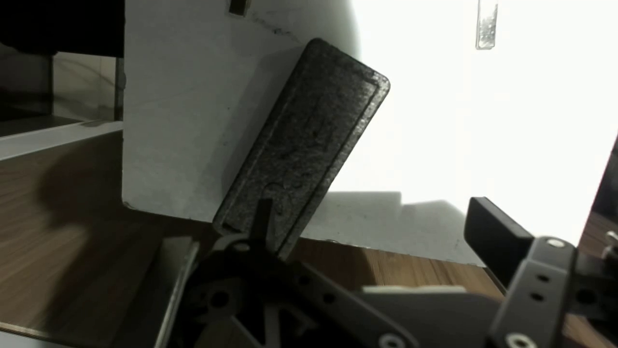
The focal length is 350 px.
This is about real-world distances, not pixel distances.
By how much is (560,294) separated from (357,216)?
0.146 metres

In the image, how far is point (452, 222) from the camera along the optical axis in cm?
22.3

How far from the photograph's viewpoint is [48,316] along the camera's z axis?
0.356m

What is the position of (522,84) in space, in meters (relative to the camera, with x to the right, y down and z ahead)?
(0.122, -0.052, 0.203)

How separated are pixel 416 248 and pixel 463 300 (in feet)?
0.460

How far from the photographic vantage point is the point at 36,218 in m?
0.534

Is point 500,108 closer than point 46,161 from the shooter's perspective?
Yes

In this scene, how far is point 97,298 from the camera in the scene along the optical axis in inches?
15.51

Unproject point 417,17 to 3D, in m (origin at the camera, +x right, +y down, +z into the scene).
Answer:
(0.061, -0.089, 0.201)

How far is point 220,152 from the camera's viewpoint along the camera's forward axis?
234mm

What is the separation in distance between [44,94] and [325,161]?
1.369m

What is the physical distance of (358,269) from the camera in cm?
53.5

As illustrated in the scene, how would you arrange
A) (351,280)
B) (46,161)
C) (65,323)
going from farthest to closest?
1. (46,161)
2. (351,280)
3. (65,323)

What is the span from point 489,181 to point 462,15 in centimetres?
9.7

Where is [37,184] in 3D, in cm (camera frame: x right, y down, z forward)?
(-49.3, 1.8, 64.2)

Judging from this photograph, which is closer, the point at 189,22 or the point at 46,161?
the point at 189,22

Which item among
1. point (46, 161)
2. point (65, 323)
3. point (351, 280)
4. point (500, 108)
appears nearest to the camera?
point (500, 108)

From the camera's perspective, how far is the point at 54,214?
1.809 feet

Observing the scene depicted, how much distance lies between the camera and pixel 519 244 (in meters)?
0.124

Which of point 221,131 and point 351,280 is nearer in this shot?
point 221,131

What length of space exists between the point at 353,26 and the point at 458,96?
0.074 m

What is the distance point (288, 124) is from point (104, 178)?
657 mm

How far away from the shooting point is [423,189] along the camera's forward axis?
222mm
